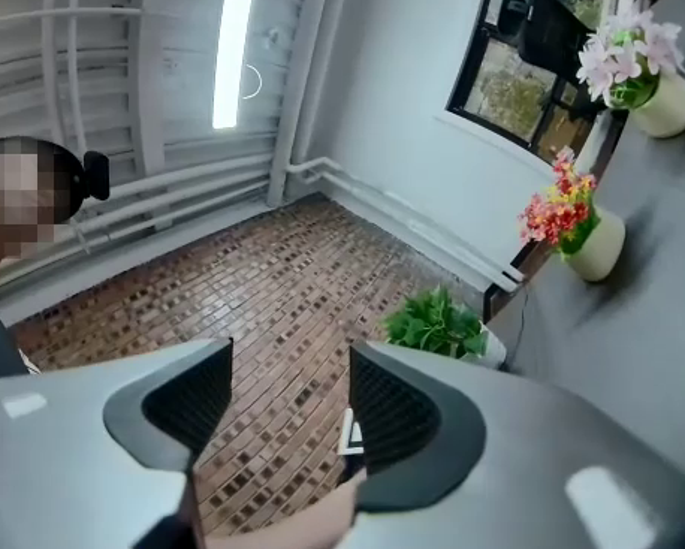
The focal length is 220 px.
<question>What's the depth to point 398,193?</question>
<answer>The camera is 7.5ft from point 398,193.</answer>
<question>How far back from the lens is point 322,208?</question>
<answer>Roughly 8.5ft.</answer>
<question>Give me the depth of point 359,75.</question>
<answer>Depth: 5.9ft.</answer>
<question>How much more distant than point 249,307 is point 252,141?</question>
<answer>Roughly 2.2ft.</answer>
